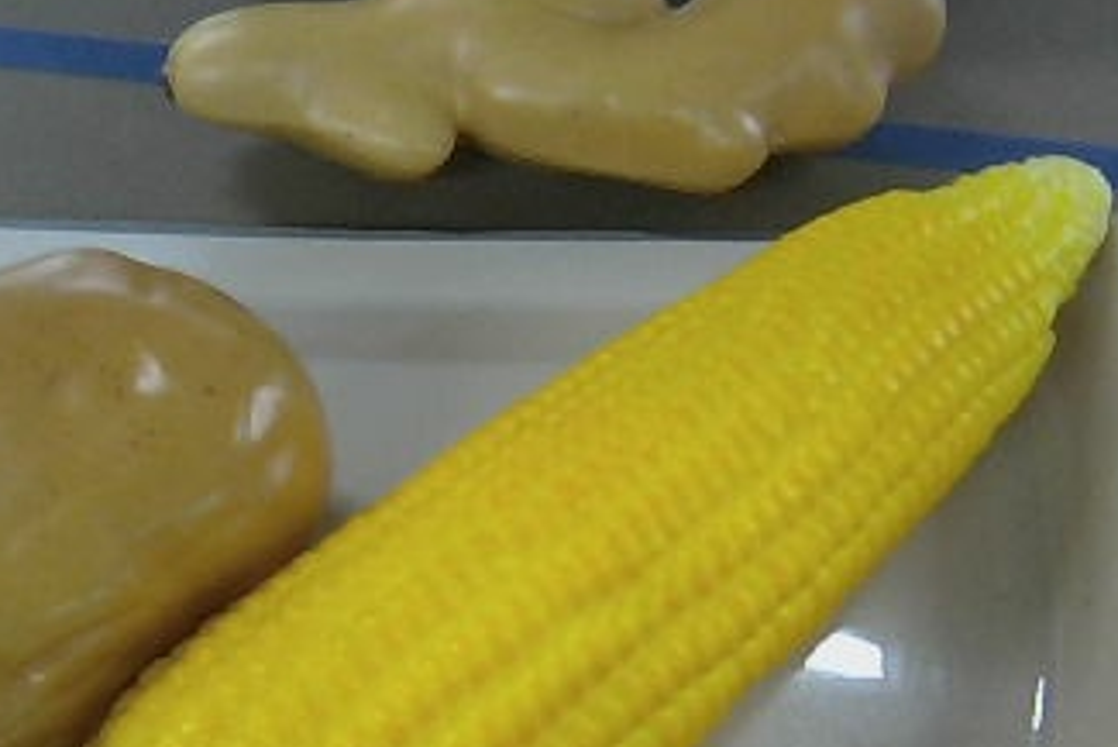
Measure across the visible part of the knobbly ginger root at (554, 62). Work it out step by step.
Real span ~ 13.1 cm
Edge pixels: (175, 93), (939, 31)
Span in the image = sqrt((939 - 175)**2 + (93 - 31)**2) = 767 px
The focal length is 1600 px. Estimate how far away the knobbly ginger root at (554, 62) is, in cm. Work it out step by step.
Distance = focal length * real span / span in the image = 1600 * 13.1 / 767 = 27.3 cm
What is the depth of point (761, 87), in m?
0.264
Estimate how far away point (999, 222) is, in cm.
23.3
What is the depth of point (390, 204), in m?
0.281
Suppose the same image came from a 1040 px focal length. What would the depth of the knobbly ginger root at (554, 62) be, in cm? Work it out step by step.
Distance = focal length * real span / span in the image = 1040 * 13.1 / 767 = 17.8 cm
